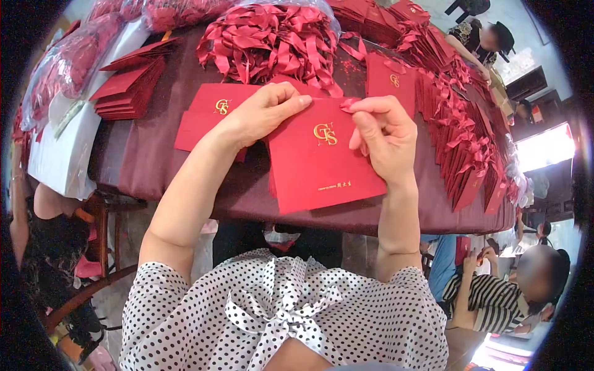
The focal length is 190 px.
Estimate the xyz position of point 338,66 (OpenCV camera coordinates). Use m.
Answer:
(0.098, -0.278, 0.377)

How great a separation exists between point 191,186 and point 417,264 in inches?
15.29

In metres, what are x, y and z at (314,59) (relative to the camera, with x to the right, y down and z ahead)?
(0.035, -0.242, 0.309)

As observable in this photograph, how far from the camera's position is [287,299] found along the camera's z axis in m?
0.18

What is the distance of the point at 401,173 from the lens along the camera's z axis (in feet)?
0.63

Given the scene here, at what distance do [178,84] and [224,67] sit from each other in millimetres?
104

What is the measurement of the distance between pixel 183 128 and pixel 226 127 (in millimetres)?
143

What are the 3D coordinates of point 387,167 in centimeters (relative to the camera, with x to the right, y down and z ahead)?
(9.9, -1.8, 18.9)

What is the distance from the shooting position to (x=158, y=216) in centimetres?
21.0

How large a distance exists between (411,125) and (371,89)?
0.812 feet

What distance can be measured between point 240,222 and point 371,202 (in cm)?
35.3

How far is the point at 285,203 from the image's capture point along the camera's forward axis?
0.22 metres

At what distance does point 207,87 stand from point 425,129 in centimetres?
52.6

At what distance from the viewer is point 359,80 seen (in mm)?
378

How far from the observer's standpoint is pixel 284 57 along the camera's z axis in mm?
294

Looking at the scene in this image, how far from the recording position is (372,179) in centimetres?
22.8

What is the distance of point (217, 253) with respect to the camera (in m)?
0.50

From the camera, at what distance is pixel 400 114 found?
0.506ft
